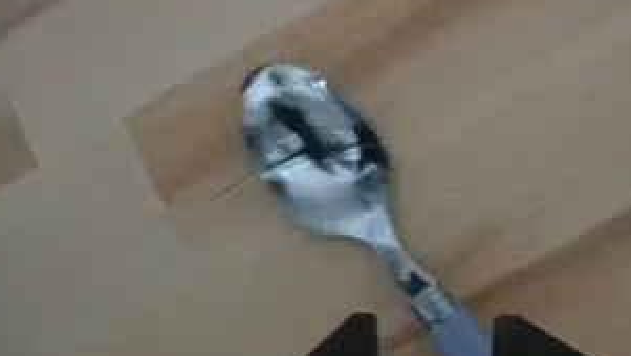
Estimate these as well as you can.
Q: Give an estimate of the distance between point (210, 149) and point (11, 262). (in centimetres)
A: 6.7
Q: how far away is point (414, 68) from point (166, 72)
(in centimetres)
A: 7.1
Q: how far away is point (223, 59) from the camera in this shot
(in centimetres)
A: 20.1
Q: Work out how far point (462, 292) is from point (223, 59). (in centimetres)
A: 9.5
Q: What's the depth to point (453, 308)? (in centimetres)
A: 18.0
